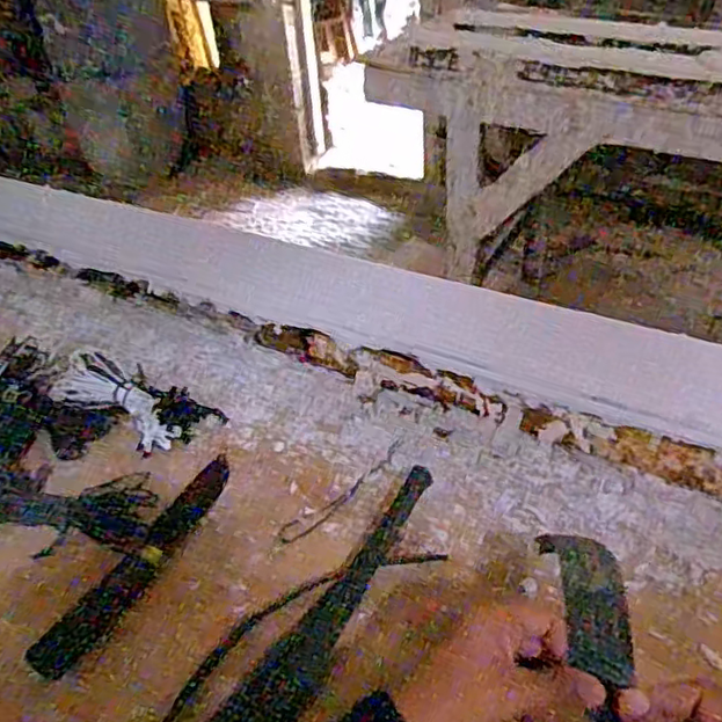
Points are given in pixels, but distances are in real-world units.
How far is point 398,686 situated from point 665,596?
0.651 feet

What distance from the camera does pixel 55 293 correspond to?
80.4 centimetres

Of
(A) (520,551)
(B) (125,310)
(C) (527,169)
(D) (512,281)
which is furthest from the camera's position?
(D) (512,281)

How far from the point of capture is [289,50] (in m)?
2.617

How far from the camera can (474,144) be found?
1.469 metres

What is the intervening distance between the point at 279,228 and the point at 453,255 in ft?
3.534

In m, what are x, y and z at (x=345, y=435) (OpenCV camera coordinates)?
(-0.013, 0.066, 0.617)

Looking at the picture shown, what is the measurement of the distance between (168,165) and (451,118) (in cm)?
164.5

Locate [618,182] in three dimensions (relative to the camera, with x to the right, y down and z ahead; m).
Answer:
(0.496, -0.342, 1.373)

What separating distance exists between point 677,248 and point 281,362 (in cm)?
101.1

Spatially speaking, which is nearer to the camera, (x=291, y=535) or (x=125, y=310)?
(x=291, y=535)

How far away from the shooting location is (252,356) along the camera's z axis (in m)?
0.714

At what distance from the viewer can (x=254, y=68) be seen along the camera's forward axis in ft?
9.014

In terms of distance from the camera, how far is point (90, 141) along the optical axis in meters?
2.688

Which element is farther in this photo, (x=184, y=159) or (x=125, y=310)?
(x=184, y=159)

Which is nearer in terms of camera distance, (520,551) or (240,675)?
(240,675)

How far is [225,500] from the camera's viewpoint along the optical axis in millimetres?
571

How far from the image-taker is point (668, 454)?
54.5cm

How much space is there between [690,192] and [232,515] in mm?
1131

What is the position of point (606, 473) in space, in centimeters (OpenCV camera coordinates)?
(19.8, 9.1, 56.7)

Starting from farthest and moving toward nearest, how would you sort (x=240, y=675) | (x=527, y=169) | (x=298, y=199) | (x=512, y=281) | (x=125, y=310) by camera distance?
(x=298, y=199), (x=512, y=281), (x=527, y=169), (x=125, y=310), (x=240, y=675)

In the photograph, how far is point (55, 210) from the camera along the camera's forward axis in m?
0.884

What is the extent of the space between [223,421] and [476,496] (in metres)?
0.237
